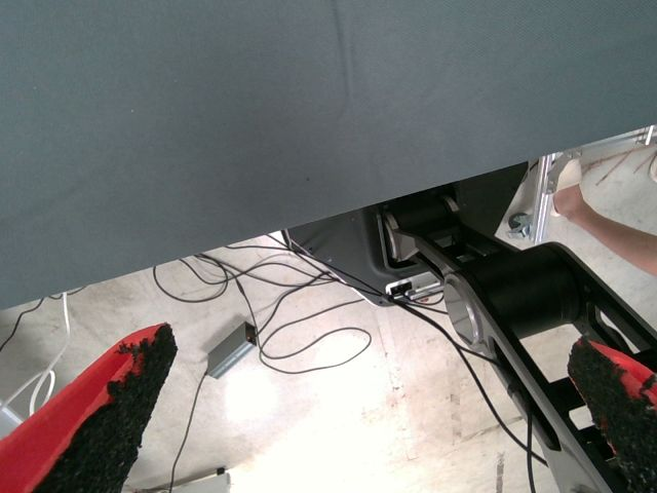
Estimate the distance that separates point <609, 313> and the floor @ <297, 328>. I need it in centimeters. Format: JSON -> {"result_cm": 124.9}
Order point <335, 317> and point <71, 437> by distance to the camera: which is closest? Format: JSON -> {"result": "point <71, 437>"}
What's the distance to the floor @ <297, 328> from the camera position? I need it in centimeters. Format: JSON -> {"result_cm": 162.8}
Which object has the greater depth, point <202, 30> or point <603, 34>? Format: JSON -> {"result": "point <603, 34>"}
